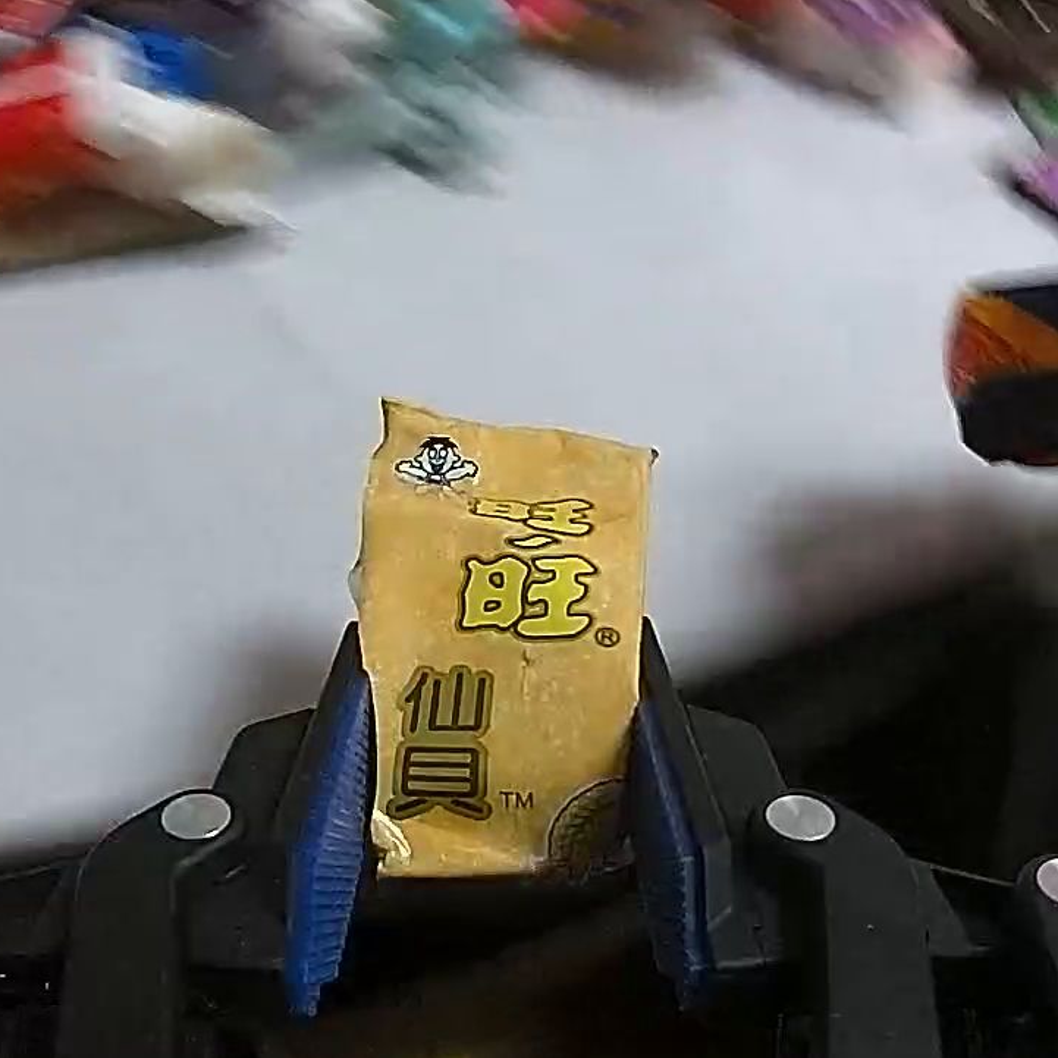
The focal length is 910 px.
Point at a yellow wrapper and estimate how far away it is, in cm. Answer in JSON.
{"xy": [499, 570], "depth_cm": 10.8}
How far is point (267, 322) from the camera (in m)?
0.27
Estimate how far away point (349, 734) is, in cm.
9.4
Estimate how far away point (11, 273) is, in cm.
27.7
